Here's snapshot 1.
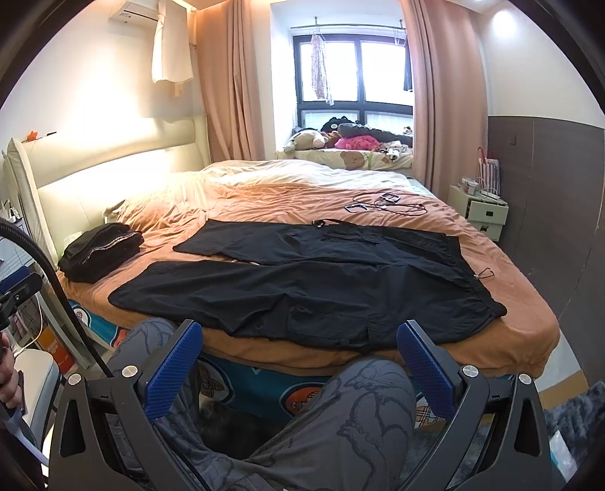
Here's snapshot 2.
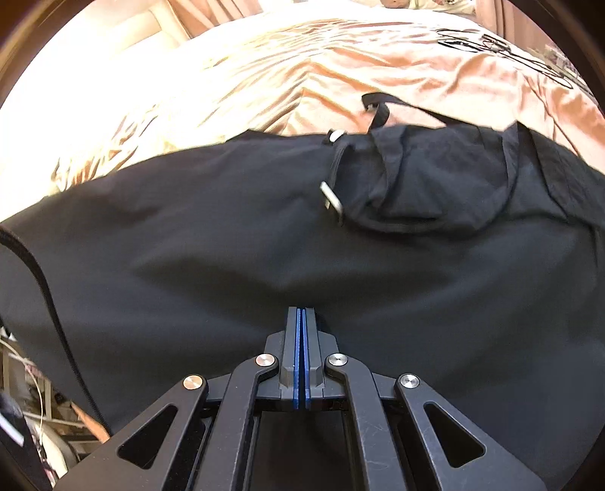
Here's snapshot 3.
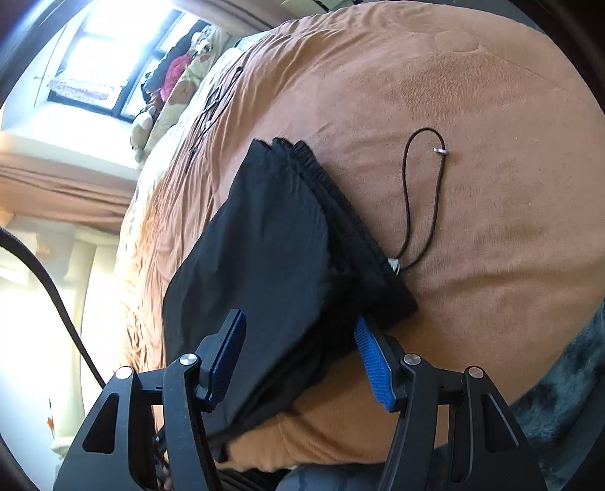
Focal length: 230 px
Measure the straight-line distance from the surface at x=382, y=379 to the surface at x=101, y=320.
My estimate is 1.58m.
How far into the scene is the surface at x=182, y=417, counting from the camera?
About 0.05m.
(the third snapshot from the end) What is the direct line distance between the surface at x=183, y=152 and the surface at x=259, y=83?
About 0.73m, straight-line.
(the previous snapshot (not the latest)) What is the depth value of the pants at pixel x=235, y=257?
0.14m or so.
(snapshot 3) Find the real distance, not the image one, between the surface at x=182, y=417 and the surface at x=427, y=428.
~0.06m
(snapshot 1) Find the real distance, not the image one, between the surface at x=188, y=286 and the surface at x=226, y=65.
Roughly 1.74m in a straight line.
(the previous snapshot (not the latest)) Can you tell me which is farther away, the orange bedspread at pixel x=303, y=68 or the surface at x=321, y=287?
It's the orange bedspread at pixel x=303, y=68.
